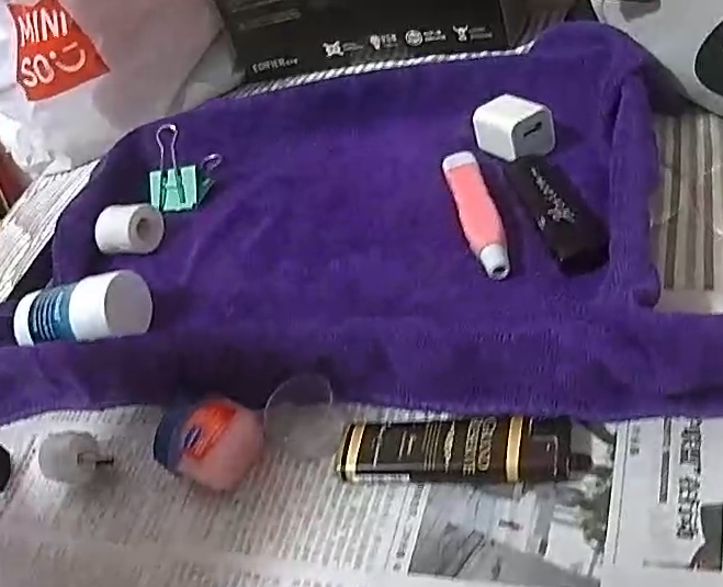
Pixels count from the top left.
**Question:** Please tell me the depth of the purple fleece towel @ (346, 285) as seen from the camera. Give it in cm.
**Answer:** approximately 30.0 cm

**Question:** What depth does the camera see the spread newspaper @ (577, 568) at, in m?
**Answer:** approximately 0.178 m

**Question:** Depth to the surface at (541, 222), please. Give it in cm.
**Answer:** approximately 27.2 cm

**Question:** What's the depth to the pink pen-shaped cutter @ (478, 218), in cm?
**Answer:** approximately 28.5 cm

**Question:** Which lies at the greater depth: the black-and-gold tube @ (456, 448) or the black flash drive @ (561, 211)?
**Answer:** the black flash drive

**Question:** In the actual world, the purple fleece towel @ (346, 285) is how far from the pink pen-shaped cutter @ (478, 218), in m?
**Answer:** approximately 0.064 m

